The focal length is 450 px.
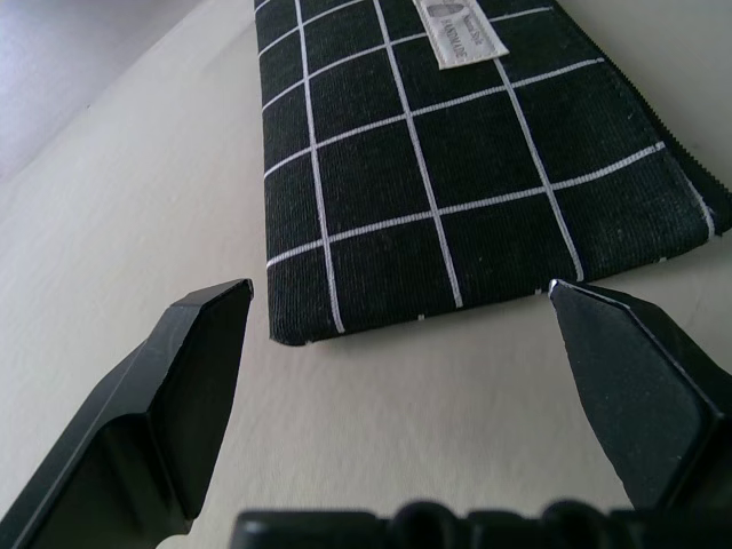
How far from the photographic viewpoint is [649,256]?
12.4 cm

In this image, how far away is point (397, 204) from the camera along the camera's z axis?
145 mm

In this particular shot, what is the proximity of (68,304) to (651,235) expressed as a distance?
0.205 m

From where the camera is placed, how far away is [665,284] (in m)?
0.126

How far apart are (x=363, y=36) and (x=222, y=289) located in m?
0.143

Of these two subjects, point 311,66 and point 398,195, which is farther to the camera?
point 311,66

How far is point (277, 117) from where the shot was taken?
186 mm

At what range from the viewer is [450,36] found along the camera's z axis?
174mm

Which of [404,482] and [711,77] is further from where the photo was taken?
[711,77]

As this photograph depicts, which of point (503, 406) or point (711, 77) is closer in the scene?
point (503, 406)

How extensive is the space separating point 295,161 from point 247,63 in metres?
0.093

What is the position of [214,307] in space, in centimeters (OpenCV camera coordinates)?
(-2.7, 0.5, 8.1)

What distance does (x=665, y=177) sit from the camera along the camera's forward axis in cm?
12.7

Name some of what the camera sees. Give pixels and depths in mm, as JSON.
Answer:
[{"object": "pouch", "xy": [459, 170], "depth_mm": 145}]

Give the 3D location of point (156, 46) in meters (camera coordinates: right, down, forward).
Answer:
(-0.120, -0.133, 0.259)

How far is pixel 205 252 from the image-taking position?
0.568 ft

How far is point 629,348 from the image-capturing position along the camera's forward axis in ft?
0.243

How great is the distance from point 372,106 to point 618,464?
0.136 meters
